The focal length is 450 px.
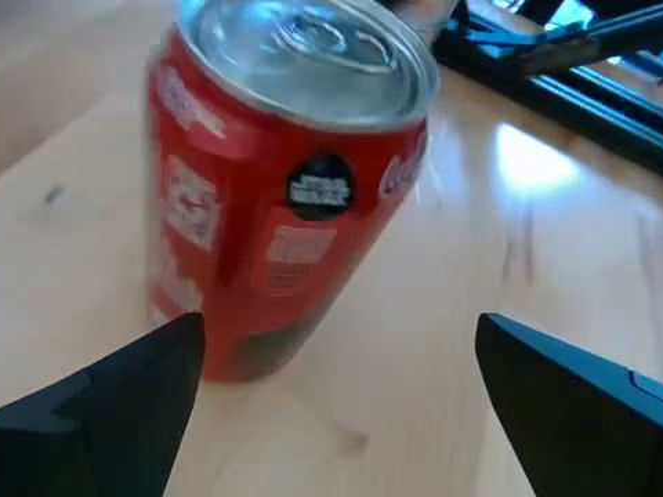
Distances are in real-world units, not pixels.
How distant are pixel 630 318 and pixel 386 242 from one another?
148 mm

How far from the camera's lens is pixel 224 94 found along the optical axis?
83mm

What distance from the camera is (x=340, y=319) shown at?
0.197m

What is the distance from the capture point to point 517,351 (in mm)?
91

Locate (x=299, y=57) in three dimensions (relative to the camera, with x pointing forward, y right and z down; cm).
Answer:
(9.0, -0.7, -3.8)

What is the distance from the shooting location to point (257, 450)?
154 millimetres

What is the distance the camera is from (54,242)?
0.173 m

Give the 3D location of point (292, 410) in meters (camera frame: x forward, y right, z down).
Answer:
(0.167, -0.015, 0.061)

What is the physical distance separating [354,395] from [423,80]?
12.4 centimetres

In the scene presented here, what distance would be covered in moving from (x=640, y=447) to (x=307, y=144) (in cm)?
7.0

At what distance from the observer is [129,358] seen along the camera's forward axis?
0.250 ft

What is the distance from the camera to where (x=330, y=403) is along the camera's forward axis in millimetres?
174

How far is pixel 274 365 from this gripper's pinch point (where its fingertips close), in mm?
62

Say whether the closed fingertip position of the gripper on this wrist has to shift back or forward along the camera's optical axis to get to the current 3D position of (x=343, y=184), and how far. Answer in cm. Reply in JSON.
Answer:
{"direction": "back", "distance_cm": 1.9}

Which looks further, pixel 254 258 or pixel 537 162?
pixel 537 162

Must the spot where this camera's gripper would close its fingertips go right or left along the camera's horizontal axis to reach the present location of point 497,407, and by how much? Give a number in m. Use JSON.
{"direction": "right", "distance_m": 0.034}

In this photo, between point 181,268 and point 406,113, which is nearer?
point 406,113

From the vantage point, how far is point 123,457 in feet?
0.215

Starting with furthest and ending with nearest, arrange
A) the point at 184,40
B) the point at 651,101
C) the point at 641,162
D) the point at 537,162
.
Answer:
the point at 651,101 > the point at 641,162 > the point at 537,162 > the point at 184,40

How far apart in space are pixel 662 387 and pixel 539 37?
345 millimetres

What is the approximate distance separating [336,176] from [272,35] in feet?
0.105

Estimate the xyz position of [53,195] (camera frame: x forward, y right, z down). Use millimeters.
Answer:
(184, -121, -23)

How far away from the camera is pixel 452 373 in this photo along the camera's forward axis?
7.90 inches

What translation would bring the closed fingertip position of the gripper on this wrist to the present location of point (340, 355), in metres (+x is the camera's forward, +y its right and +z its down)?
(0.077, 0.002, 0.024)

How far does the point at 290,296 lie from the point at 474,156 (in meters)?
0.227

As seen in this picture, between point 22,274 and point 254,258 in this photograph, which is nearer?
point 254,258

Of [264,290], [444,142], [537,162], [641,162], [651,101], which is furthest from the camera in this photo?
[651,101]
